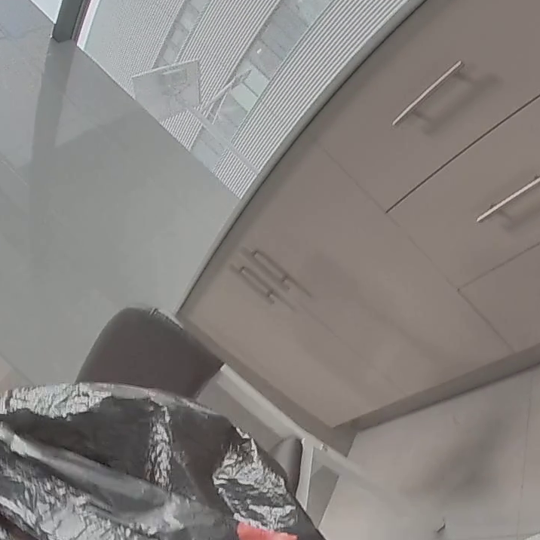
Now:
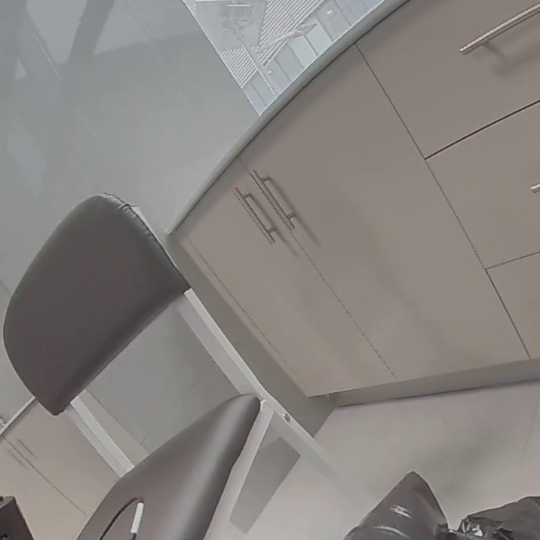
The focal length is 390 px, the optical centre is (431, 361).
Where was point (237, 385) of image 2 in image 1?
[279, 431]
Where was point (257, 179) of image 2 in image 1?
[247, 253]
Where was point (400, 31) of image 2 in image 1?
[340, 114]
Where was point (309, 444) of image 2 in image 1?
[346, 465]
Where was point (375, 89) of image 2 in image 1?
[331, 165]
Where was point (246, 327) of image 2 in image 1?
[263, 379]
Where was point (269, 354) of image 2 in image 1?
[289, 397]
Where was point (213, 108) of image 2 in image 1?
[185, 189]
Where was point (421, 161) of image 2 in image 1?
[383, 215]
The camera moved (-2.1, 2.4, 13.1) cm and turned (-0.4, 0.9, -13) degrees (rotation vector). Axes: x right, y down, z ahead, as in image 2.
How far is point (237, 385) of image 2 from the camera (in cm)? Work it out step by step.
In image 1: (279, 431)
Lens distortion: too large to triangulate
Depth by eye: about 53.3 cm
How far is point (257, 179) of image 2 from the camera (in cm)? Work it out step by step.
In image 1: (247, 253)
Lens distortion: too large to triangulate
Depth by eye: about 74.7 cm
